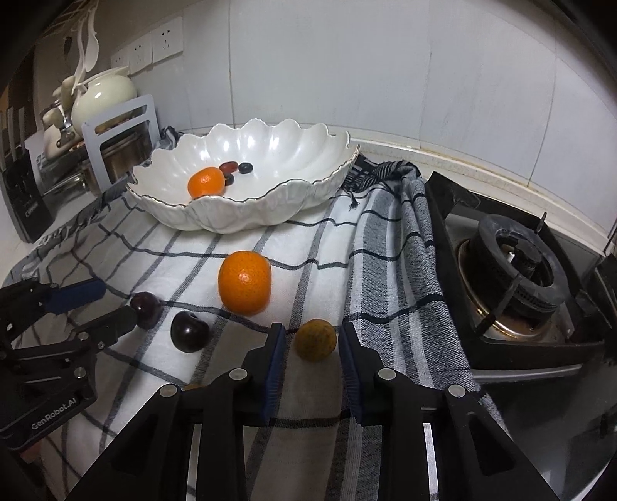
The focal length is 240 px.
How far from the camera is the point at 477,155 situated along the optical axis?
31.6 cm

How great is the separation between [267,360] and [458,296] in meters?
0.115

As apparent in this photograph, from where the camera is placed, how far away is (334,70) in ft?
0.929

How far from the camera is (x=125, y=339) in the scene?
0.143 meters

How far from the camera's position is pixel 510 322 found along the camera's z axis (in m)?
0.143

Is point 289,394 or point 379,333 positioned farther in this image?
point 379,333

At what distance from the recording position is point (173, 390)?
64 millimetres

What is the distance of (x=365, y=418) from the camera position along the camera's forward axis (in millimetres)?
65

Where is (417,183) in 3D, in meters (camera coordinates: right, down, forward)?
(0.116, -0.090, 0.233)

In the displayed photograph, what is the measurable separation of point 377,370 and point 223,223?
0.534 ft

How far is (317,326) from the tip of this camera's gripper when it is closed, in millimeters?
12

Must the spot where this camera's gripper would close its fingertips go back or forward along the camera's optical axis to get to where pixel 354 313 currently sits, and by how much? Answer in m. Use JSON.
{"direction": "forward", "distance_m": 0.026}

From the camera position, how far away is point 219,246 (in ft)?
0.731

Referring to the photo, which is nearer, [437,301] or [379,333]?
[437,301]

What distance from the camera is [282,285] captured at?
0.189m

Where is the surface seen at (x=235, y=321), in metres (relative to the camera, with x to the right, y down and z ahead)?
(-0.057, 0.041, 0.165)

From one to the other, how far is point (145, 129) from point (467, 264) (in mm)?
596

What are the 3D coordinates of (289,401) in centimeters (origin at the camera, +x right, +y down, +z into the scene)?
(-1.4, 8.2, 12.5)

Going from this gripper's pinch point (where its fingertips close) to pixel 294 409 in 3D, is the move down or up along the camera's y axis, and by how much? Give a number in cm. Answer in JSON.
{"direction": "down", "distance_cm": 4.9}

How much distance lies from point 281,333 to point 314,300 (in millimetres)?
69

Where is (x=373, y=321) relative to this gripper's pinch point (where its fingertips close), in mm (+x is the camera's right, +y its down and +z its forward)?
(40, 2, 25)

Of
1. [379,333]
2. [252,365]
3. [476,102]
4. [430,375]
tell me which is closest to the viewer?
[252,365]

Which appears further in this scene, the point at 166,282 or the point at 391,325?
the point at 166,282

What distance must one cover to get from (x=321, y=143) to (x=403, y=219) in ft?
0.624

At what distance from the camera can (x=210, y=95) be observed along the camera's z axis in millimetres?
340

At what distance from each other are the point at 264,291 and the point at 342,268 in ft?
0.255

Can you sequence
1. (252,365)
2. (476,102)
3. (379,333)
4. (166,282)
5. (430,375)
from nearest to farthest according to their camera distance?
1. (252,365)
2. (430,375)
3. (379,333)
4. (166,282)
5. (476,102)
